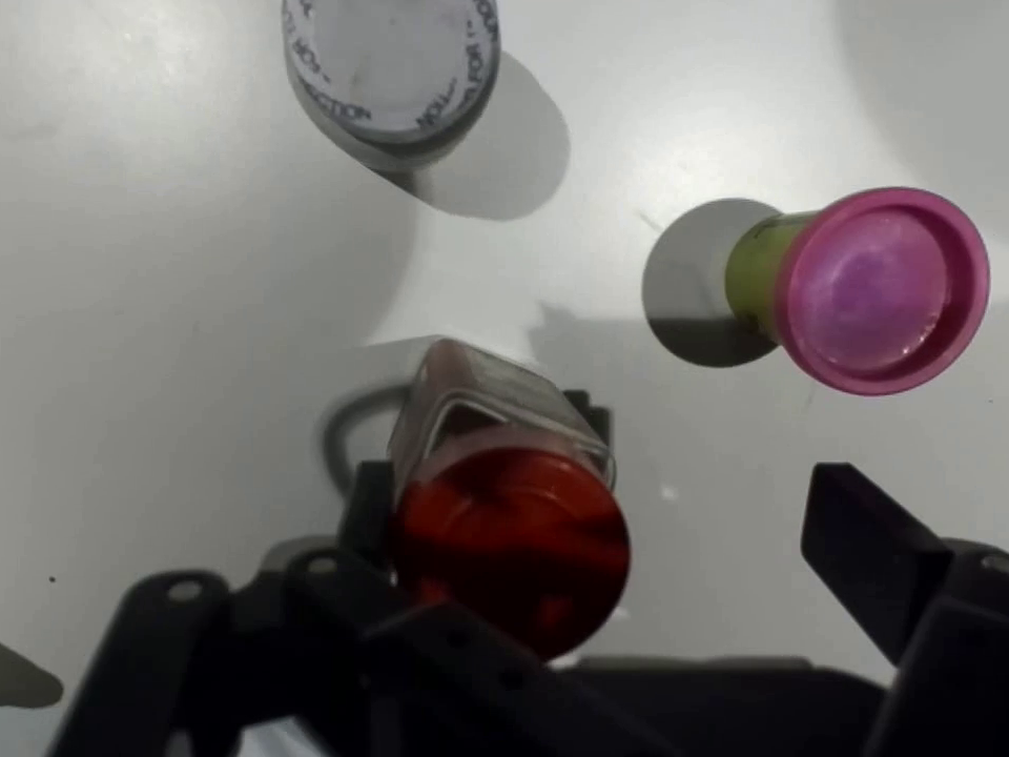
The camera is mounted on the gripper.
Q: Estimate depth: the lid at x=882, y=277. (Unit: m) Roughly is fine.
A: Approximately 0.19m.
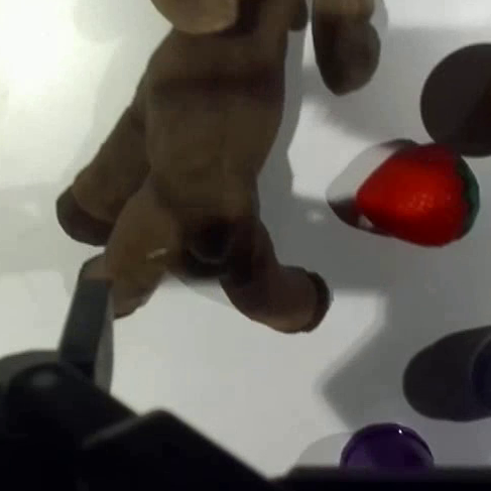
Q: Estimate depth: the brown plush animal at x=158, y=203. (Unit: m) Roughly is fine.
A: Approximately 0.27m.
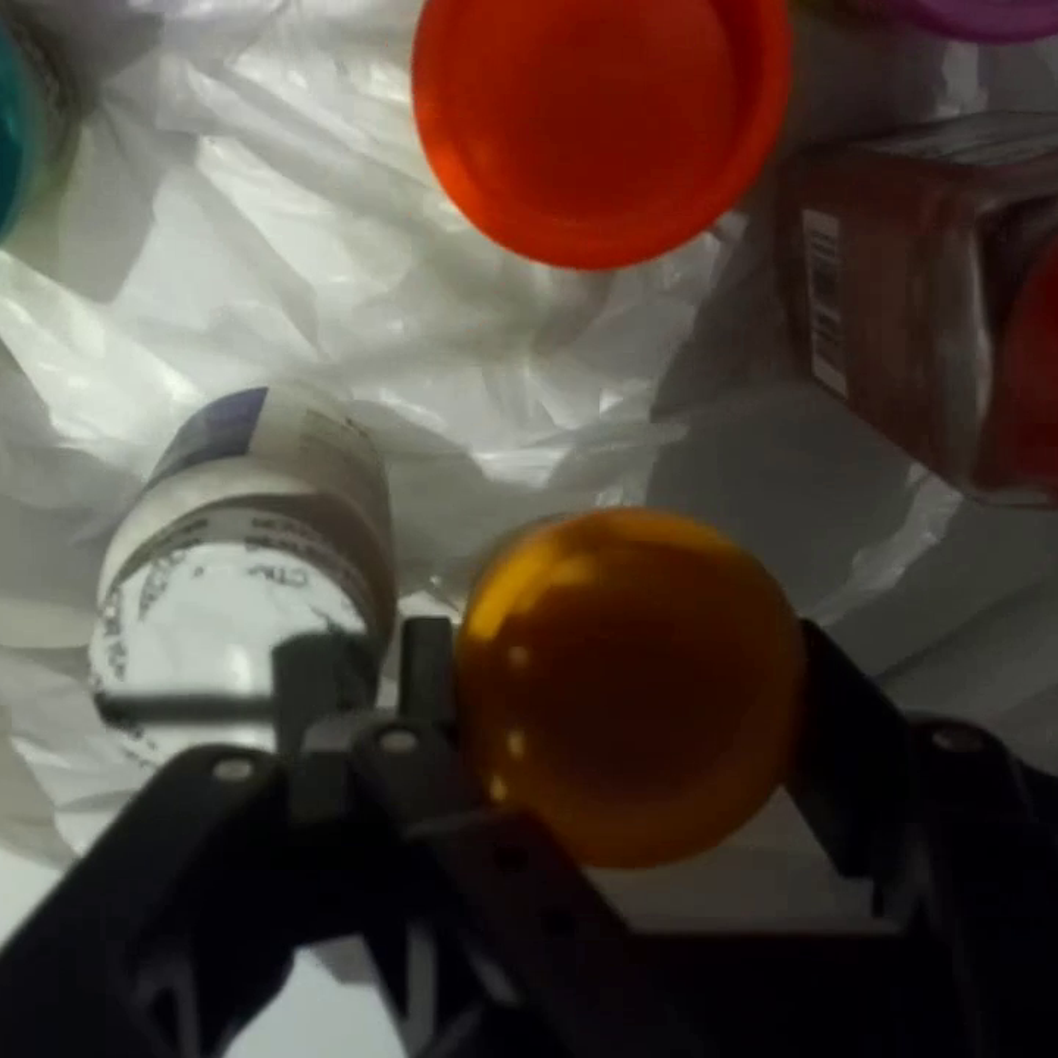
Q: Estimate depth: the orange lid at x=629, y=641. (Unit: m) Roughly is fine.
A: Approximately 0.14m.
